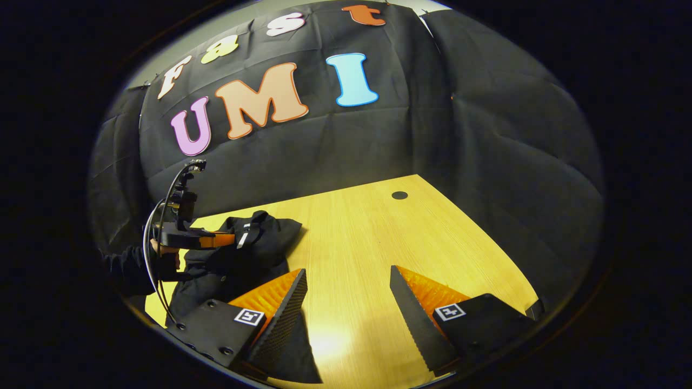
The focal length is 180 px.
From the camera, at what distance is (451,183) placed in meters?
0.783

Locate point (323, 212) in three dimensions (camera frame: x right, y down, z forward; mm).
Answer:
(-60, 2, 566)

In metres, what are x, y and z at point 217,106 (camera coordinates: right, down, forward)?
(-0.543, -0.517, 0.498)

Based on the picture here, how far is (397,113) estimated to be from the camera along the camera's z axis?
59.3 centimetres

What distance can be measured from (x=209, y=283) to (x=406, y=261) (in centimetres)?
49.2

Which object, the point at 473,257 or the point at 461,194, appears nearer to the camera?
the point at 473,257

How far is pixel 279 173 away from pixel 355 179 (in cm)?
32.4

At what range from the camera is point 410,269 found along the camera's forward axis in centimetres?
30.6

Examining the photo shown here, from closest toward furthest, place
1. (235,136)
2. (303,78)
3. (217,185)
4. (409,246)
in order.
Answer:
(409,246), (303,78), (235,136), (217,185)

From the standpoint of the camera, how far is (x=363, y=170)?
0.720m

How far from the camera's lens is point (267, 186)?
0.735 m

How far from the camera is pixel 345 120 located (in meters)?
0.607

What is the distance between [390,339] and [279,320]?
0.214m

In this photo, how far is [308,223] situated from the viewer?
20.45 inches

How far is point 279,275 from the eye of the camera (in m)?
0.359

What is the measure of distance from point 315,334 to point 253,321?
0.231 meters

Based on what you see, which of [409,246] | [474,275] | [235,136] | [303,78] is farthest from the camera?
[235,136]

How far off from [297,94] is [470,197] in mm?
944

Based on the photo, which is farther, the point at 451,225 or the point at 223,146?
the point at 223,146

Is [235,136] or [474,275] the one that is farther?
[235,136]

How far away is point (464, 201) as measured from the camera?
0.770m

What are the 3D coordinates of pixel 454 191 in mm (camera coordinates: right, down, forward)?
(594, -119, 807)

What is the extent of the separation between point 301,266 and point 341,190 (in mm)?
396
